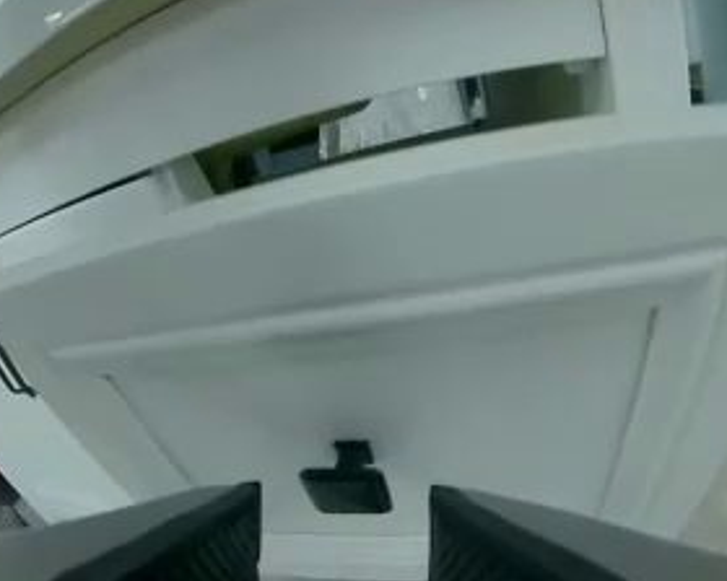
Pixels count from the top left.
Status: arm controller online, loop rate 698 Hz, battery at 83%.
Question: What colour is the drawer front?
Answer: White

Question: Not the pixel distance, the real one: how far is point x=3, y=250 from point x=466, y=403?
Answer: 16.6 inches

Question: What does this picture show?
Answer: A gripper's two dark fingers are pointed at a white drawer front with a dark knob, with some items visible through a gap above it.

Question: From where this photo was taken, how far away is point x=198, y=517?
Answer: 2.9 inches

Question: How far is point x=390, y=302 from the small dark handle at x=338, y=478?
Answer: 2.5 inches

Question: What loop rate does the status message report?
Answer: The reported loop rate is 698 Hz.

